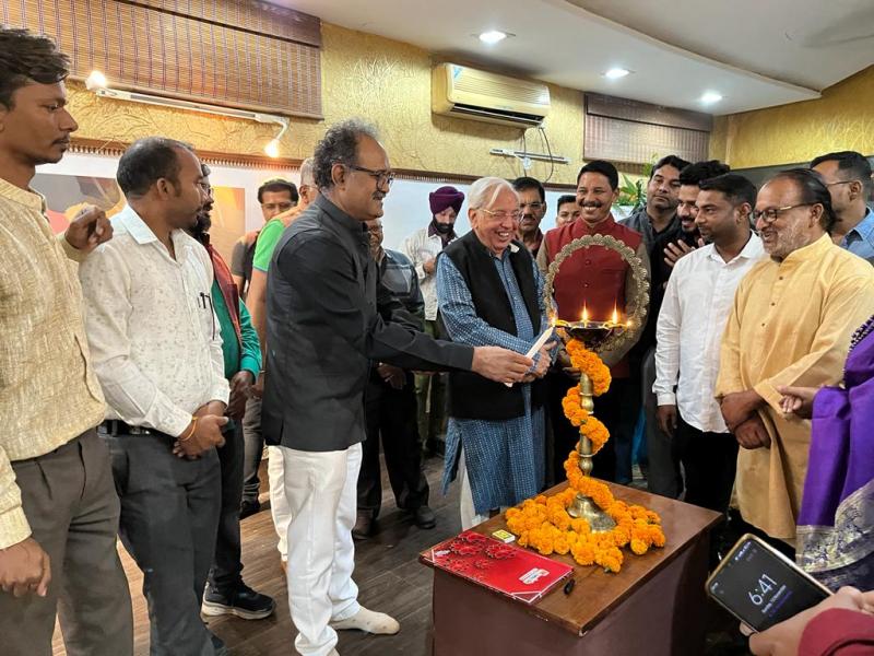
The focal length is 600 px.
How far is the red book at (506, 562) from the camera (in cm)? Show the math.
Edge pixels: (421, 554), (572, 572)
Physical size ≈ 37.2 cm
Size in pixels = √((572 − 421)² + (572 − 554)²) = 152 px
Distance = focal length × physical size / size in pixels = 600 × 37.2 / 152 = 146.8 cm
